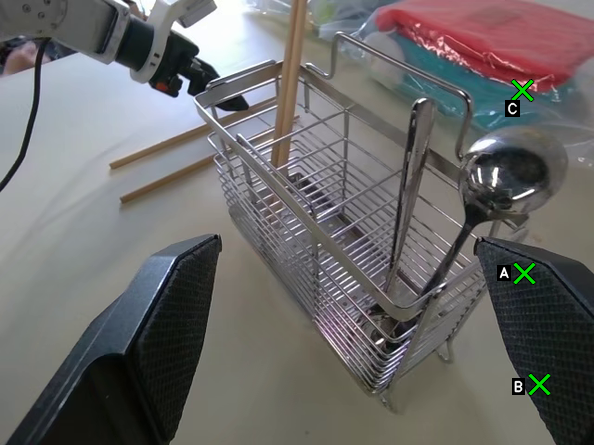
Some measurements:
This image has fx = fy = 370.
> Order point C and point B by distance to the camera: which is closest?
Point B is closer to the camera.
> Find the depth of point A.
7.9 cm, roughly.
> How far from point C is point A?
40.3 cm or so.
